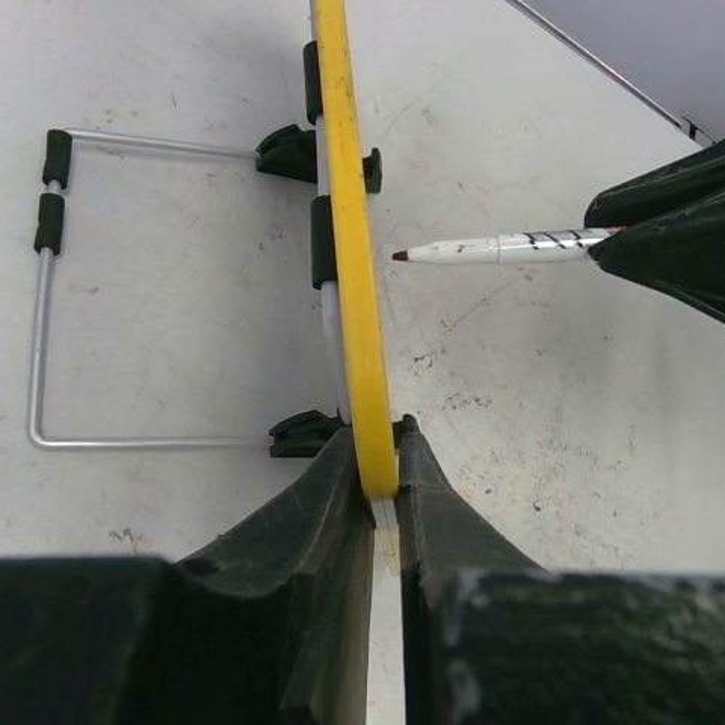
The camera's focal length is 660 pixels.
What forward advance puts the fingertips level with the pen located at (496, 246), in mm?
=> 79 mm more.
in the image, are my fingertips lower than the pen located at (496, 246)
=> Yes.
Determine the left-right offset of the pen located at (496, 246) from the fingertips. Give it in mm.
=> Maybe 33 mm to the right.
